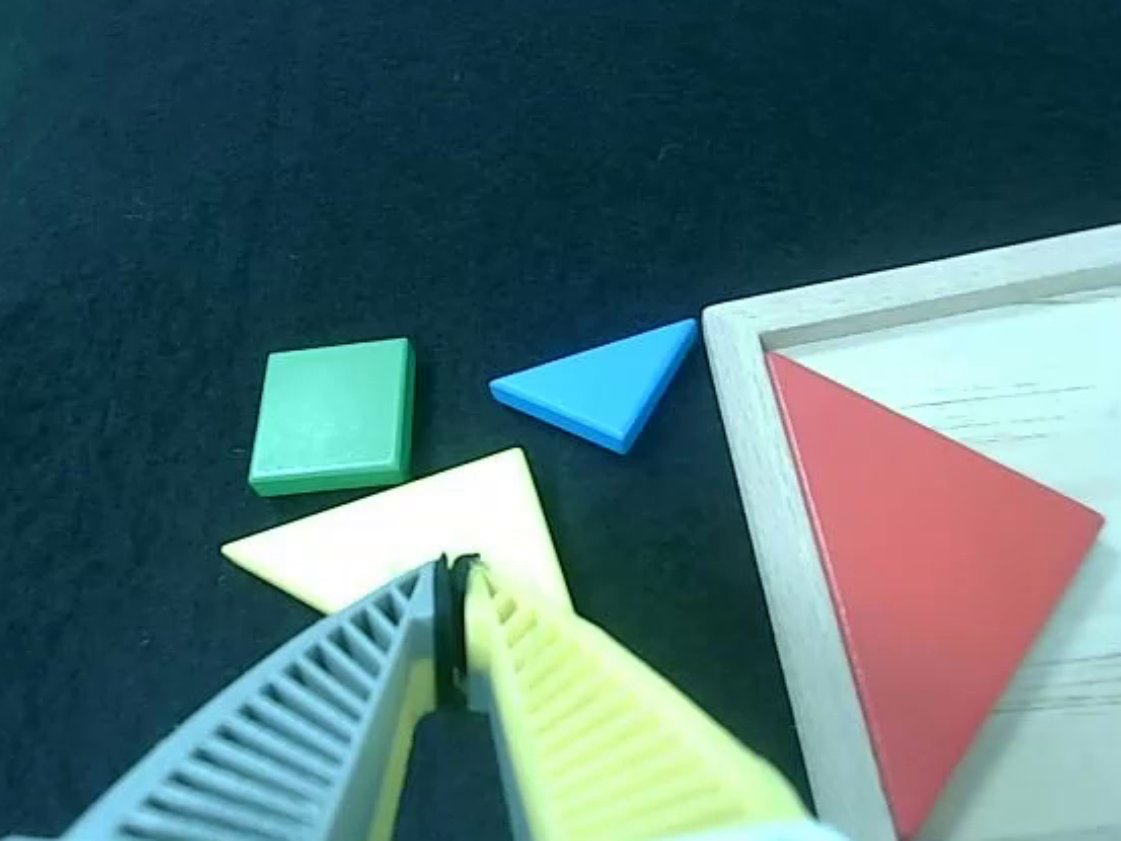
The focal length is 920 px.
(1) Suppose the light blue triangle seen at x=601, y=392 and the green square seen at x=335, y=422 trade spots. Would the light blue triangle seen at x=601, y=392 then be the one farther right in the image?
Solution: no
(2) After rotating the image a quarter turn to the right, would the green square seen at x=335, y=422 sit above or below the light blue triangle seen at x=601, y=392?
Solution: above
